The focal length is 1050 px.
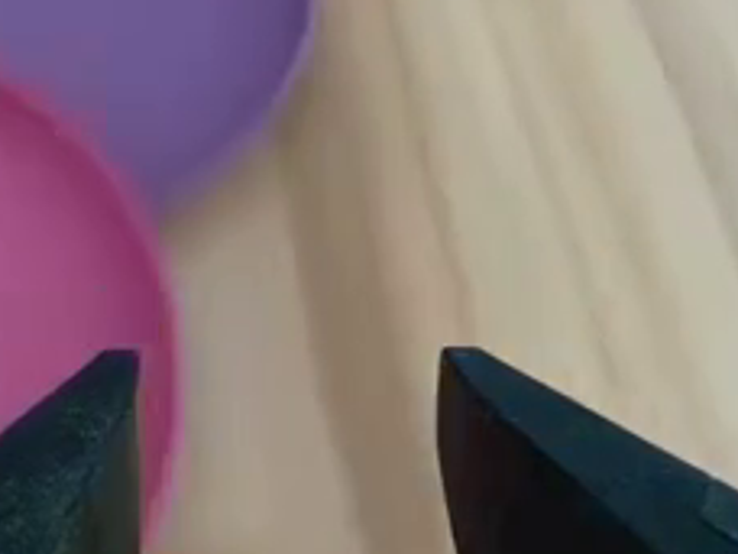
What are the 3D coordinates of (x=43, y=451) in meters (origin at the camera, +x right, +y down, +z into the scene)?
(-0.025, 0.013, 0.078)

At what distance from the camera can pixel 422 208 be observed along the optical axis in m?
0.354

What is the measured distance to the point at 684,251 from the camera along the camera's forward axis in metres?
0.364

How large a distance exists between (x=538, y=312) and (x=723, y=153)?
0.093 metres

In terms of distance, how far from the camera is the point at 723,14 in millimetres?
405

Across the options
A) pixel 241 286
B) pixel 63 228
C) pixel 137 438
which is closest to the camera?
pixel 137 438

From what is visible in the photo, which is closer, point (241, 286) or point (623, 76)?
point (241, 286)

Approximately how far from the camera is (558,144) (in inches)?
14.65

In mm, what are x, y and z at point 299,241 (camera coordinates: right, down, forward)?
(-23, -12, 342)

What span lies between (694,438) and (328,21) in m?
0.183

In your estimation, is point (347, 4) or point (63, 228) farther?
point (347, 4)

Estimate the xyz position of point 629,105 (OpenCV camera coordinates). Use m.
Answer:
(0.090, -0.061, 0.383)

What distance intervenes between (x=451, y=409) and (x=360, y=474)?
0.215 meters

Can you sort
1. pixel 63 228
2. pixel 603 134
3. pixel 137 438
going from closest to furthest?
1. pixel 137 438
2. pixel 63 228
3. pixel 603 134

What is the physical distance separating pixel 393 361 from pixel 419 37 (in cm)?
12.2

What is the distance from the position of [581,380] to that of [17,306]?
17.3cm

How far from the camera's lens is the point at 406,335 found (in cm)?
33.6

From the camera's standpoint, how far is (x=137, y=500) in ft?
0.316

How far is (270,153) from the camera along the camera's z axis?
0.353 m

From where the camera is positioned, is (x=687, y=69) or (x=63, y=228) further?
(x=687, y=69)

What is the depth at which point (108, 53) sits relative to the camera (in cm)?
35.3

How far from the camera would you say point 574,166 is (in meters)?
0.370

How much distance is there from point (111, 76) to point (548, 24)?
0.160 m
